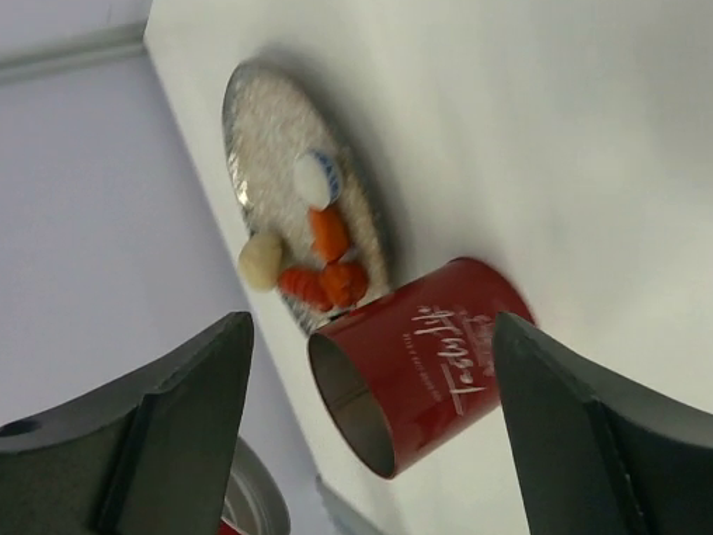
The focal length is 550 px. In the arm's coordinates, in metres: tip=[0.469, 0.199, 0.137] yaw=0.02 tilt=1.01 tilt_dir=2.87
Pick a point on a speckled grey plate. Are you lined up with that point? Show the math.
Speckled grey plate: pixel (270, 118)
Spot straight below the gripper: (648, 197)
Offset right in the image ≈ -0.321 m
Offset up in the image ≈ -0.071 m (measured in the arm's xy plane; from this camera angle, the point appears above the landing spot)
Image right, in the arm's axes = (cos(yaw), sin(yaw)) = (cos(0.02), sin(0.02)) = (1.000, 0.020)
Image up, in the arm's axes = (-sin(yaw), cos(yaw)) = (-0.020, 1.000)
Move = offset right * image right + offset up * image up = -0.321 * (1.000, 0.020) + (-0.071) * (-0.020, 1.000) = (-0.320, -0.077) m
New position = tip + move = (0.469, 0.199) + (-0.320, -0.077) = (0.149, 0.122) m
Distance to move = sqrt((-0.320)^2 + (-0.077)^2) = 0.329 m
Lined up (within 0.02 m)? 0.329 >= 0.02, so no
